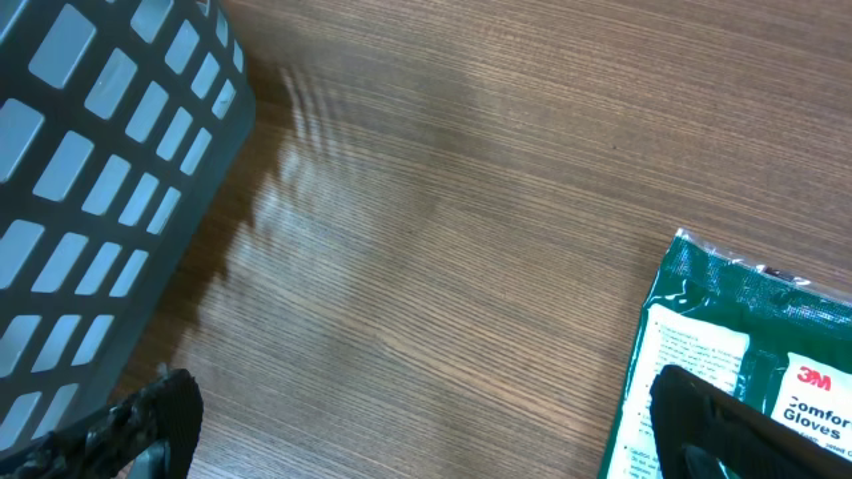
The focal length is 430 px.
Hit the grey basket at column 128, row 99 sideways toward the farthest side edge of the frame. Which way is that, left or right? right
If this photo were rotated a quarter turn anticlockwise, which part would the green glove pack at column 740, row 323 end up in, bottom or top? top
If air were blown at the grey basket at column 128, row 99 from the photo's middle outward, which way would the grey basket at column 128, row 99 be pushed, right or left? left
